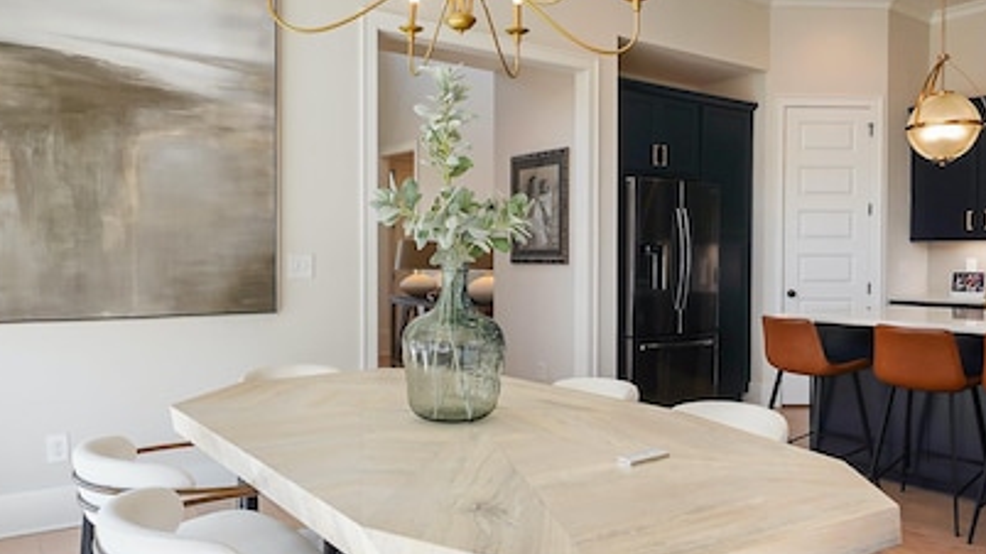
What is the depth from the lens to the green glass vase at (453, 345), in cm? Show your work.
Opposite edges: (450, 268), (457, 423)
Physical span parallel to the image plane ≈ 36.5 cm
Span in the image = √((457 - 450)² + (423 - 268)²) = 155 px
Focal length ≈ 790 px
Depth = focal length × physical span / span in the image = 790 × 36.5 / 155 = 186.0 cm
